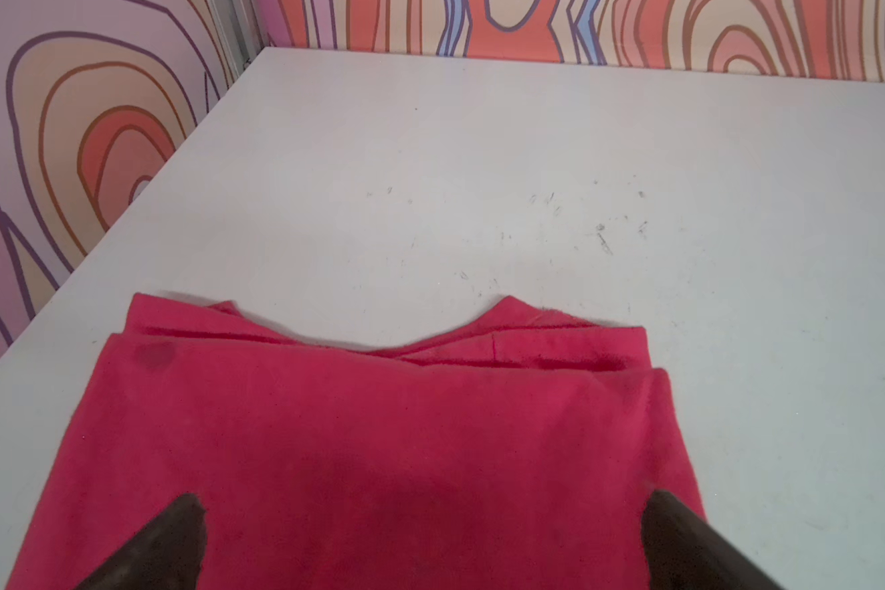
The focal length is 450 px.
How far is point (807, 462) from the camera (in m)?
0.184
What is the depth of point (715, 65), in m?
0.419
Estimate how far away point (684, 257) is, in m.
0.255
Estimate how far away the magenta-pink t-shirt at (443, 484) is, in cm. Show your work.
Real size ≈ 25.7 cm
Edges: (46, 484), (697, 484)
Size in pixels = 697 − 46 = 651 px
Distance = focal length × real size ÷ size in pixels = 450 × 25.7 ÷ 651 = 17.8 cm
